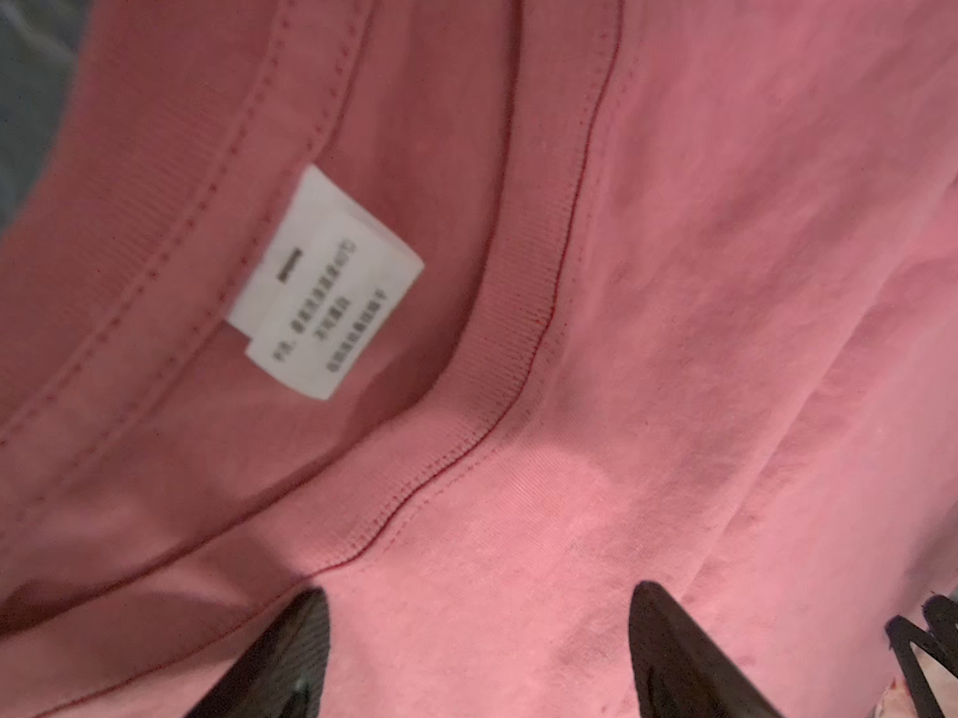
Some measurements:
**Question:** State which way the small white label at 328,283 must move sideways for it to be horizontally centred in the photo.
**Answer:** Right

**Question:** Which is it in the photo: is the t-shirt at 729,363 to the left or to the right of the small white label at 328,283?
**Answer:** Right

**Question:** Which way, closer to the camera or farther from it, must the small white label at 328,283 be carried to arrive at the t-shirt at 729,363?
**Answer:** Farther

